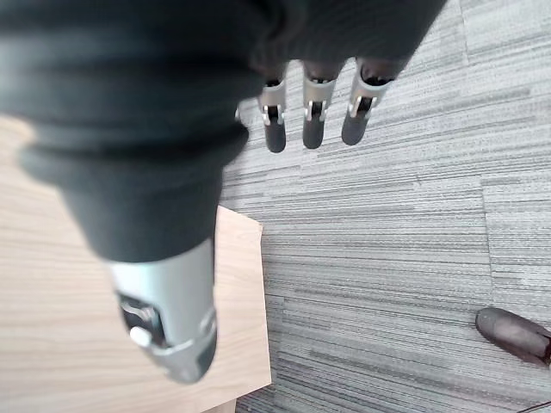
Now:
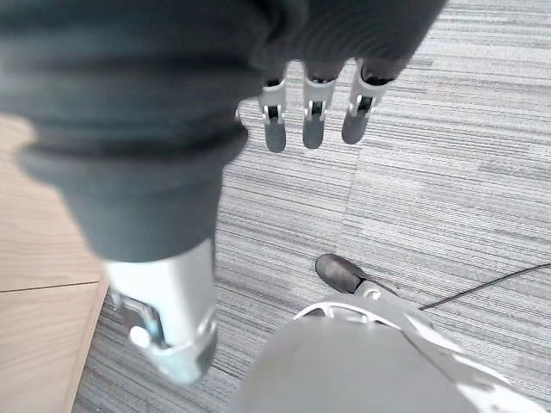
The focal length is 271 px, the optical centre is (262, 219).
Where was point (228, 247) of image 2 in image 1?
[356, 323]
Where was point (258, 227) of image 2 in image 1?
[386, 296]
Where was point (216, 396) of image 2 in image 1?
out of view
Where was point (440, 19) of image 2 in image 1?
[519, 50]
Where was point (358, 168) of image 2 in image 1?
[487, 210]
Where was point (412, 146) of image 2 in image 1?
[545, 174]
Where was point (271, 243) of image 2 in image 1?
[407, 312]
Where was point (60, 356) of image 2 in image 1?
out of view
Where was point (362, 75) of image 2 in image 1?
on the gripper
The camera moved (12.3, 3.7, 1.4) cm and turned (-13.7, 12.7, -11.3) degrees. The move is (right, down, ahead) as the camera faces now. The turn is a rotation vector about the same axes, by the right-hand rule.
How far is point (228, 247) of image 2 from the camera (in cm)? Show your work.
Match in image 1: (356, 323)
Lens distortion: small
Without the rotation = (356, 323) rotated by (13.7, -12.7, 11.3) degrees = (275, 260)
Shift in x = 275 − 228 = 47 px
Pixels from centre = 275 − 262 = 13 px
Depth = (focal length × move right − pixels from centre × move ahead) / shift = (271 × 12.3 − 13 × 1.4) / 47 = (3333.3 − 18.2) / 47 = 3315.1 / 47 = 70.5 cm
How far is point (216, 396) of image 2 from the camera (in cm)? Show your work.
Match in image 1: out of view, so can't triangulate
Estimated depth ≈ 66.0 cm
